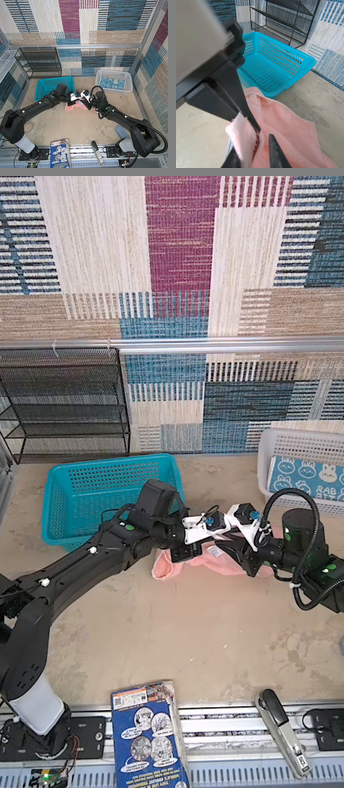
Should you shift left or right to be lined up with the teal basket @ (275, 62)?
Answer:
Right.
